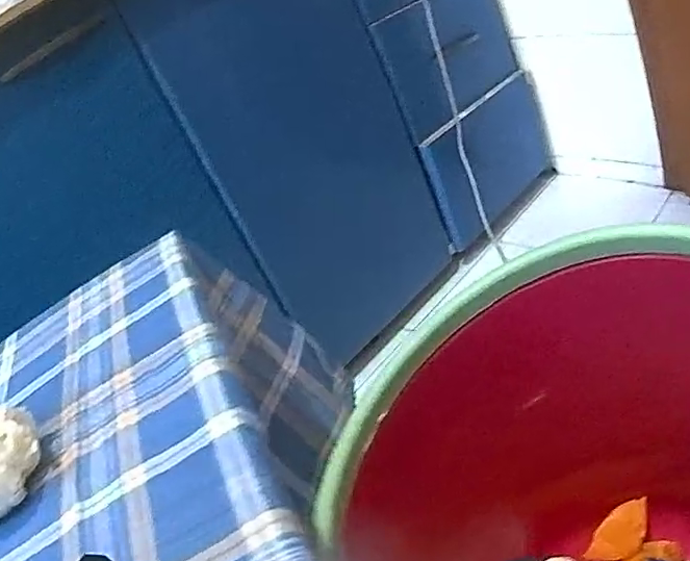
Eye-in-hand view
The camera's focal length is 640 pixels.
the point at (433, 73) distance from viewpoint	1122 millimetres.
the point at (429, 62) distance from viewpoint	1113 millimetres.
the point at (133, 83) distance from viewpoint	763 millimetres.
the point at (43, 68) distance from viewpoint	680 millimetres.
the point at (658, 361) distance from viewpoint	304 millimetres.
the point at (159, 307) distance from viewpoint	386 millimetres.
